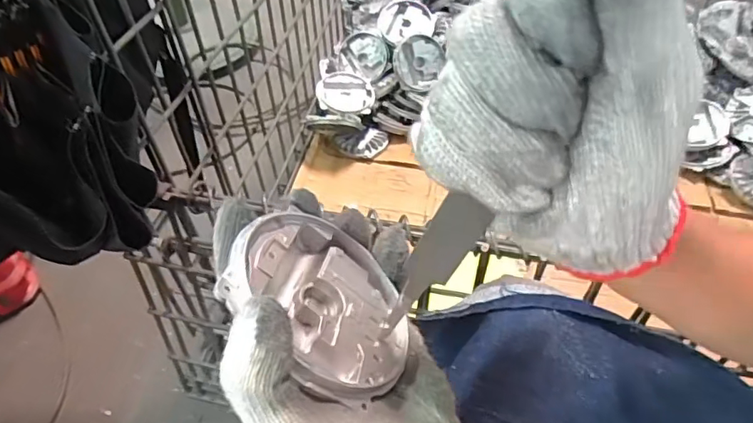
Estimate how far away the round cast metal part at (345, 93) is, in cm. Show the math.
Edge pixels: (315, 93), (375, 93)
Real size ≈ 11.7 cm
Size in the image = 375 − 315 = 60 px
Focal length ≈ 540 px
Depth = focal length × real size ÷ size in the image = 540 × 11.7 ÷ 60 = 105.3 cm
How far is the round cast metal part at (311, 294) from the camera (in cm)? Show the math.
Edge pixels: (242, 228), (395, 383)
Real size ≈ 11.6 cm
Size in the image = √((395 − 242)² + (383 − 228)²) = 218 px
Depth = focal length × real size ÷ size in the image = 540 × 11.6 ÷ 218 = 28.7 cm
